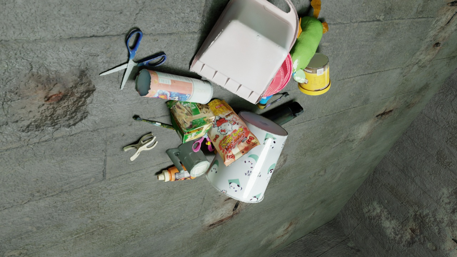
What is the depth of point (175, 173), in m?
1.156
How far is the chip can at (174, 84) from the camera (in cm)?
88.0
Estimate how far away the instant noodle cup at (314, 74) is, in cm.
118.5
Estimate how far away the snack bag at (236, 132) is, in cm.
103.5
